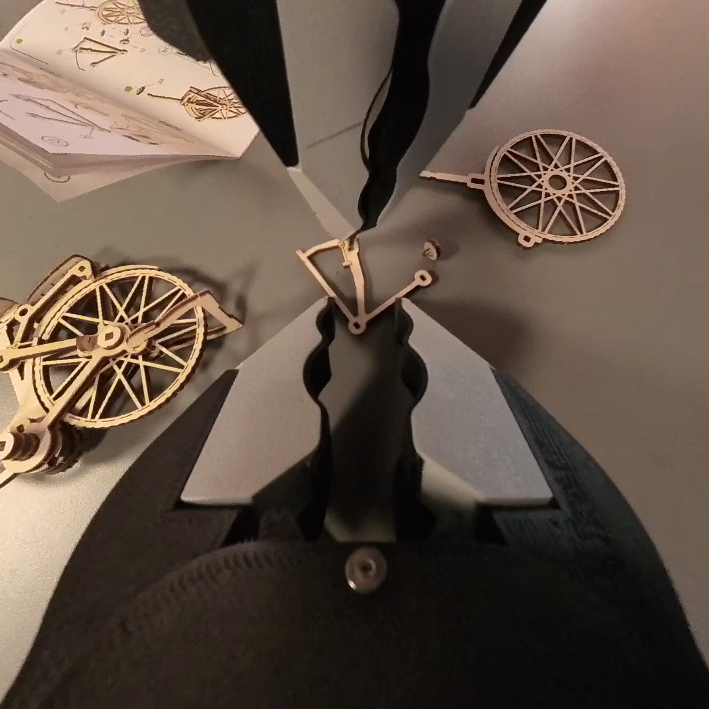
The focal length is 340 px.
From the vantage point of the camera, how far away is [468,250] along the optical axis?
15.8 centimetres

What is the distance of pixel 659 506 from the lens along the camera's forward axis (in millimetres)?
131

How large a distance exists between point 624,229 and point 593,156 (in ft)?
0.14

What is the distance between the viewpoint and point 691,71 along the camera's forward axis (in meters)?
0.18

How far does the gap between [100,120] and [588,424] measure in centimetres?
23.4

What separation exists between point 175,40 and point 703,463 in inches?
8.78

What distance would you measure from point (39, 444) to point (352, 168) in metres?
0.14

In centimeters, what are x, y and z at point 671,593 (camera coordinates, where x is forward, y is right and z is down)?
(5.1, 4.8, 3.6)

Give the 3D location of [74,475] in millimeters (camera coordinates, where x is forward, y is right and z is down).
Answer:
(142, -110, 47)

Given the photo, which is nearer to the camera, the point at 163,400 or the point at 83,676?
the point at 83,676

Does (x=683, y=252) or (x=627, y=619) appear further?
(x=683, y=252)

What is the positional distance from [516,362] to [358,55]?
12.4 cm

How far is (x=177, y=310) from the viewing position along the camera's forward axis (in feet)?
0.42

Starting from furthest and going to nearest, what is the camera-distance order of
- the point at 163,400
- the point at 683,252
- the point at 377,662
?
the point at 683,252, the point at 163,400, the point at 377,662

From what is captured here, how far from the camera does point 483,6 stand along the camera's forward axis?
0.228 feet

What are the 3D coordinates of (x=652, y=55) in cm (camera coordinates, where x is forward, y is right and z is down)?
(18.0, 17.3, -17.5)

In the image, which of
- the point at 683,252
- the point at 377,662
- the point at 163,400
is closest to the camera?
the point at 377,662

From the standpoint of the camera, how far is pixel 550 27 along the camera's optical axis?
0.19 meters

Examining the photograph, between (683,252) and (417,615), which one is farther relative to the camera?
(683,252)

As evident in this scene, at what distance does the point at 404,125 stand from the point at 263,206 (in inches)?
3.67

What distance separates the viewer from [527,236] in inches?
6.12

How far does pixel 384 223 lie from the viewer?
0.16 m

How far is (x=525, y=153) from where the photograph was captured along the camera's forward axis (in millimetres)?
168
